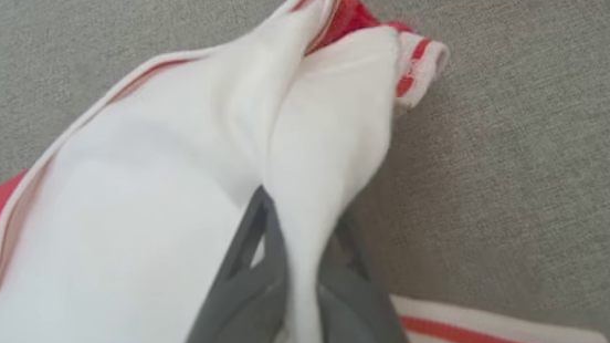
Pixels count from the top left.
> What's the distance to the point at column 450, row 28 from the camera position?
Approx. 18.6 centimetres
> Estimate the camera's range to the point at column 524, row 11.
Approx. 18.2 centimetres
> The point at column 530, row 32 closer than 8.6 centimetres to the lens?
No
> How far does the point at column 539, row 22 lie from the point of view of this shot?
Approx. 17.8 centimetres
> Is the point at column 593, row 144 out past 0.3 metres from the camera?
No
